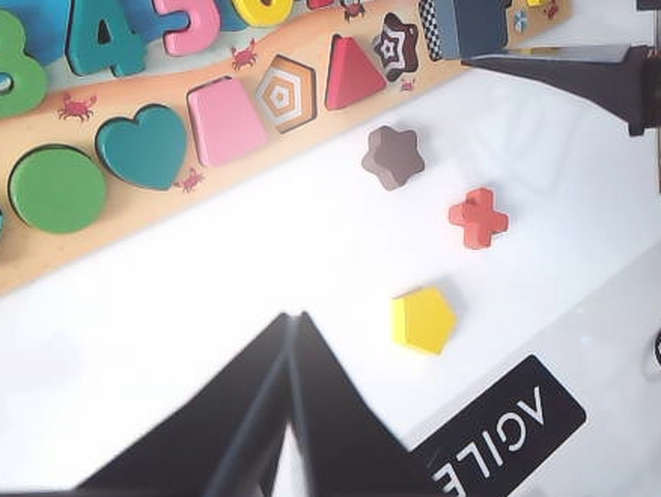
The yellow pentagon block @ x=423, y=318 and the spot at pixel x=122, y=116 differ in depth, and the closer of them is the spot at pixel x=122, y=116.
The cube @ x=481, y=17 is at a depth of 29 centimetres.
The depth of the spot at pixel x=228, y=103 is 28 centimetres.
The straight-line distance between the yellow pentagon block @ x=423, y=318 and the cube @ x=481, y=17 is 14 centimetres.
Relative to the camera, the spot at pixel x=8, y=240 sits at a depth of 25 centimetres.
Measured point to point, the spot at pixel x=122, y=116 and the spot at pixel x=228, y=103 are 4 centimetres apart.
